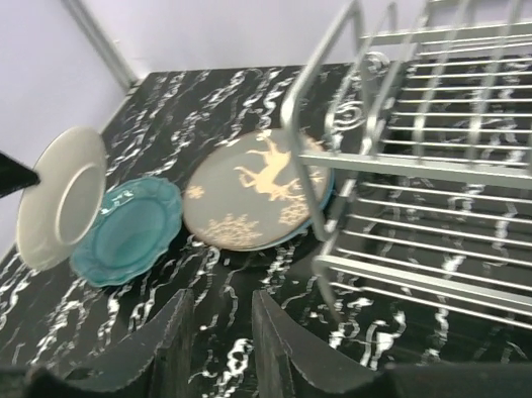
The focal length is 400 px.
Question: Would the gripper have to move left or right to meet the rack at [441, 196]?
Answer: right

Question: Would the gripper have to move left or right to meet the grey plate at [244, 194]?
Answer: right

